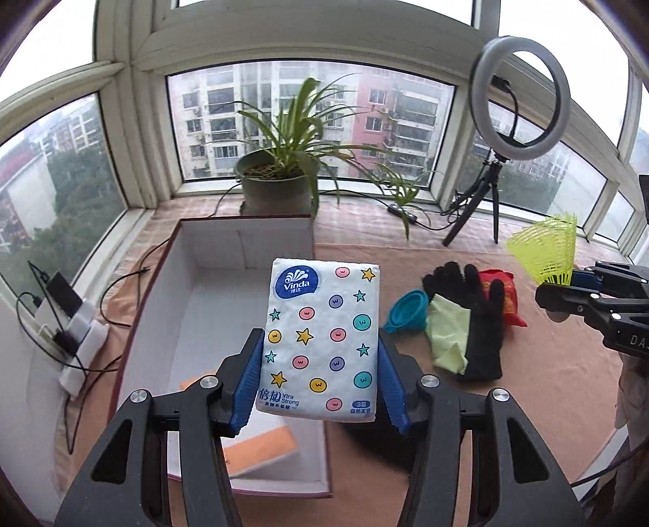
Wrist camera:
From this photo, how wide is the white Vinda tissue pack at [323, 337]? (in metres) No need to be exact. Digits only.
0.05
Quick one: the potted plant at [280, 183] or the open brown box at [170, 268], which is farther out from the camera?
potted plant
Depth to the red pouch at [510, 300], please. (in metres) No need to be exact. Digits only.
0.32
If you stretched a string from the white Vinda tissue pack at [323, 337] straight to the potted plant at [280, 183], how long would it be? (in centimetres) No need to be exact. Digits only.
32
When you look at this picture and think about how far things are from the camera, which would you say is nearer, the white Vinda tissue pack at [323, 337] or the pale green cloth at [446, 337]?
white Vinda tissue pack
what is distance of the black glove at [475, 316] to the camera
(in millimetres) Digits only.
312
